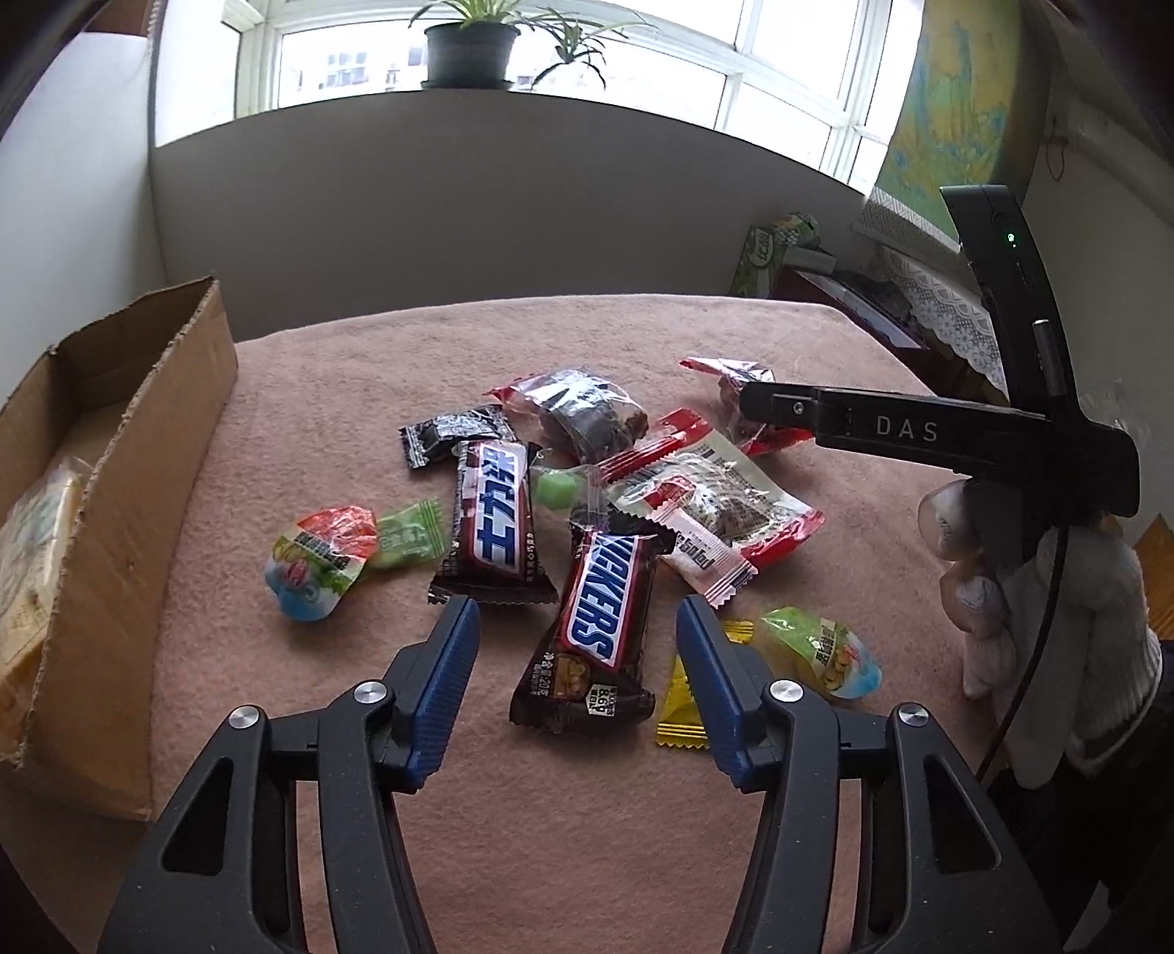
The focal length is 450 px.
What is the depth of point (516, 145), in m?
0.543
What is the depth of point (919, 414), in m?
0.107
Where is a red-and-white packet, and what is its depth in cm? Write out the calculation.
Position in the image: (687, 465)
Edges: (636, 444), (781, 559)
Size in the image = √((781 − 636)² + (559 − 444)²) = 185 px
Physical size ≈ 7.8 cm
Distance = focal length × physical size ÷ size in the image = 450 × 7.8 ÷ 185 = 19.0 cm
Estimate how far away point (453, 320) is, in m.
0.277
